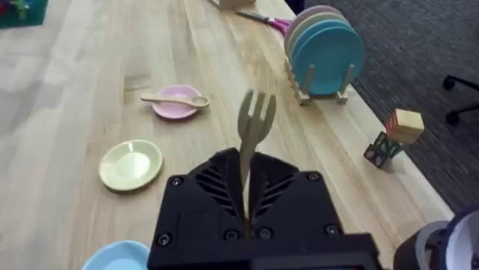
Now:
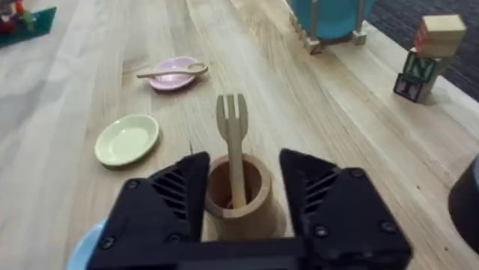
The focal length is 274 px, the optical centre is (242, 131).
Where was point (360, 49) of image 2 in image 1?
[341, 109]
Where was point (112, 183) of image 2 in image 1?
[115, 206]
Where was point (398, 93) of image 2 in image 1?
[367, 158]
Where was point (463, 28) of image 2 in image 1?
[423, 127]
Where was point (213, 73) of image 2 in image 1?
[213, 107]
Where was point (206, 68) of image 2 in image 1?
[208, 103]
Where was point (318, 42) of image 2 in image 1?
[308, 97]
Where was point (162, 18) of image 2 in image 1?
[164, 35]
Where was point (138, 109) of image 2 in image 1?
[140, 133]
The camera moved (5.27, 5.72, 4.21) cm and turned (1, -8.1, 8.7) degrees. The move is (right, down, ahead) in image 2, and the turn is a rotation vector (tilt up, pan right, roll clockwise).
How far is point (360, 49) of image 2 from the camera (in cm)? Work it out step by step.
In image 1: (341, 109)
Lens distortion: small
Corrected for the turn = (341, 109) rotated by (-1, 8.1, -8.7) degrees = (383, 94)
Shift in y = 94 − 49 = 45 px
Pixels from centre = 94 − 131 = -37 px
Depth = (focal length × move down − pixels from centre × move ahead) ÷ shift = (274 × 5.72 − (-37) × 4.21) ÷ 45 = (1567.28 − (-155.77)) ÷ 45 = 1723.05 ÷ 45 = 38.3 cm
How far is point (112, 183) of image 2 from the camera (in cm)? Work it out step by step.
In image 1: (115, 206)
Lens distortion: small
Corrected for the turn = (115, 206) rotated by (-1, 8.1, -8.7) degrees = (171, 222)
Shift in x = 171 − 112 = 59 px
Pixels from centre = 171 − 242 = -71 px
Depth = (focal length × move right − pixels from centre × move ahead) ÷ shift = (274 × 5.27 − (-71) × 4.21) ÷ 59 = (1443.98 − (-298.91)) ÷ 59 = 1742.89 ÷ 59 = 29.5 cm
